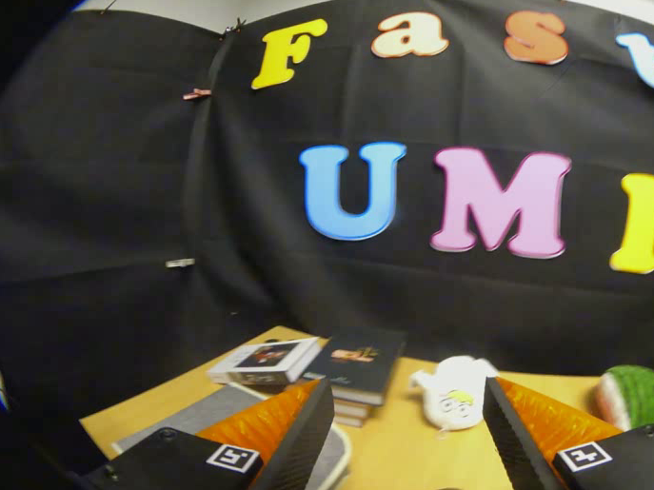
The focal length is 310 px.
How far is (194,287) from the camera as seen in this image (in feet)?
3.773

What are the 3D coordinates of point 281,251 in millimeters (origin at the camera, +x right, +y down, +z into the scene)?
(-148, 23, 997)

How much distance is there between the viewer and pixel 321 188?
3.051 feet

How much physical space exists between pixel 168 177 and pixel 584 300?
1452 millimetres

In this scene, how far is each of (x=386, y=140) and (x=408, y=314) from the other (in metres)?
0.574

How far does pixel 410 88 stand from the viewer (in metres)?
0.762

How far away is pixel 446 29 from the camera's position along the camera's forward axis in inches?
26.41

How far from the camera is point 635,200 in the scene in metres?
0.512

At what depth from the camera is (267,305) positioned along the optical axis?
1079 mm

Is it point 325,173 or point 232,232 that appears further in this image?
point 232,232

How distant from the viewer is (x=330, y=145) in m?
0.893

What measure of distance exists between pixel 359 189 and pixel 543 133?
1.771 feet

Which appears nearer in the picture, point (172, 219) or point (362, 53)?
point (362, 53)

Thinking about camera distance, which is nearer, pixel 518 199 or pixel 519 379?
pixel 519 379

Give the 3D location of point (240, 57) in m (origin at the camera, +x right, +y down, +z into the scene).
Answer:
(-0.434, -0.874, 1.048)

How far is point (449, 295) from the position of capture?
31.32 inches

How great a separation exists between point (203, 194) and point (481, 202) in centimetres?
99.1
